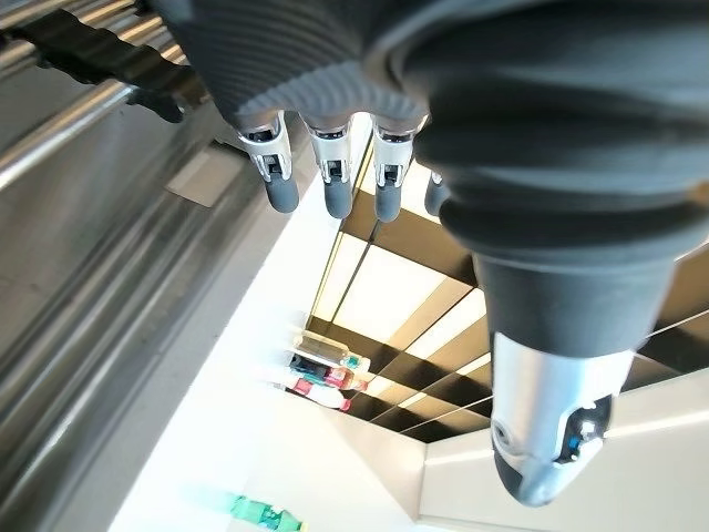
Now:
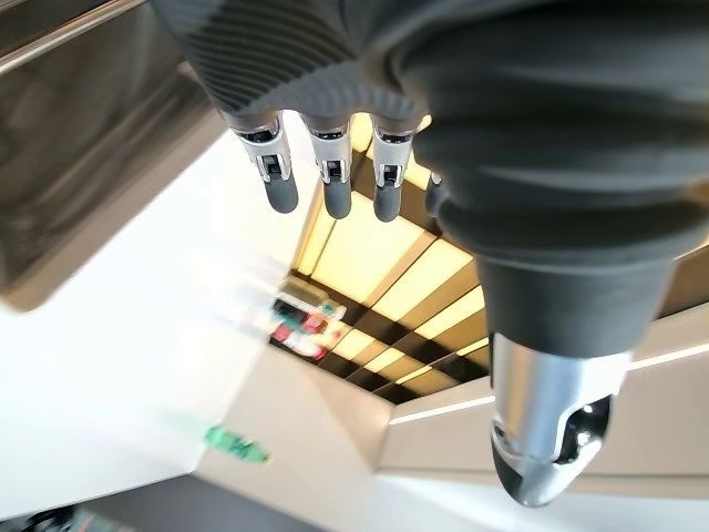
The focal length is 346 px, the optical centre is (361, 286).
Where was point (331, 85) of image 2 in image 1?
on the gripper
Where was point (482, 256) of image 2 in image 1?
on the gripper
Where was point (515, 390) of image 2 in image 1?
on the gripper
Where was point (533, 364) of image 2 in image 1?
on the gripper
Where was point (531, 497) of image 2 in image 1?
on the gripper
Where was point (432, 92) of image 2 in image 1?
on the gripper
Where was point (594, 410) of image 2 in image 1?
on the gripper
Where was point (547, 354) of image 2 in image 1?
on the gripper
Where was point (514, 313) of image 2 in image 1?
on the gripper
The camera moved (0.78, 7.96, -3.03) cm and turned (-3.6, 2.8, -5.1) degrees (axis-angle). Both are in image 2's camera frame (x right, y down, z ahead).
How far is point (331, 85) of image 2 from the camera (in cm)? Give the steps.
Match in image 1: it moves with the camera, so can't triangulate
Depth ≈ 8.1 cm
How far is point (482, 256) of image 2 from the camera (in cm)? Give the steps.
Match in image 1: it moves with the camera, so can't triangulate
Depth ≈ 6.8 cm
